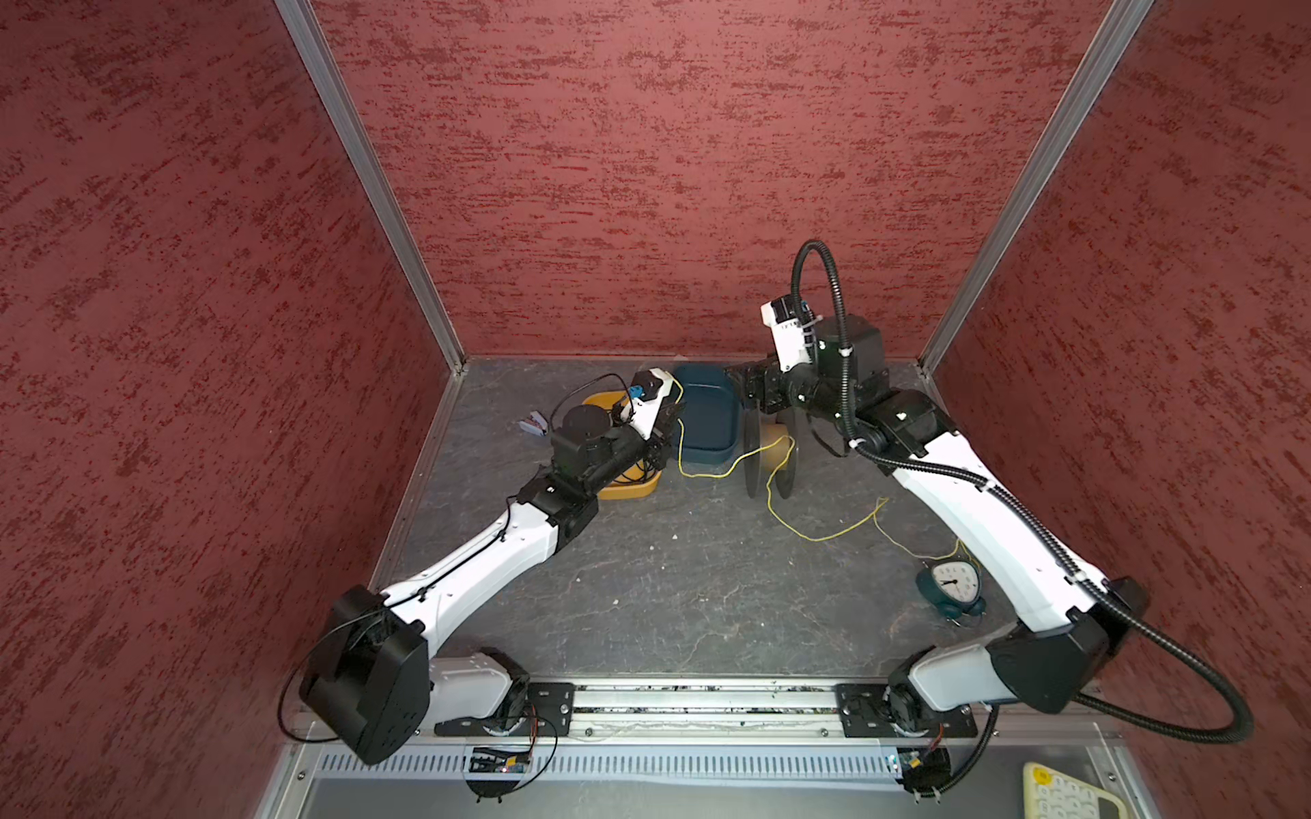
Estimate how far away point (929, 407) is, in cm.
50.8
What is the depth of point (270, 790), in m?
0.708
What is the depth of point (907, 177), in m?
0.906
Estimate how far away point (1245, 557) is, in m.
0.570
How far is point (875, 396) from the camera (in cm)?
53.8
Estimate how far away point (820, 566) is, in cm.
91.1
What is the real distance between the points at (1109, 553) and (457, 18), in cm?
127.0
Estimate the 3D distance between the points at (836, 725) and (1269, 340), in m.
0.727
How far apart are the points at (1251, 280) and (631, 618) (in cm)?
94.0
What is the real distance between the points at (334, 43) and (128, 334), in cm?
54.5
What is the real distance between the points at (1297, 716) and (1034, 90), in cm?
89.3
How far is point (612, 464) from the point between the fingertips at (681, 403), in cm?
16.1
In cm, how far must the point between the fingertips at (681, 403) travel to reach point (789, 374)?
19.1
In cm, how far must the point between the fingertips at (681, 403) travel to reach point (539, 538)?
30.4
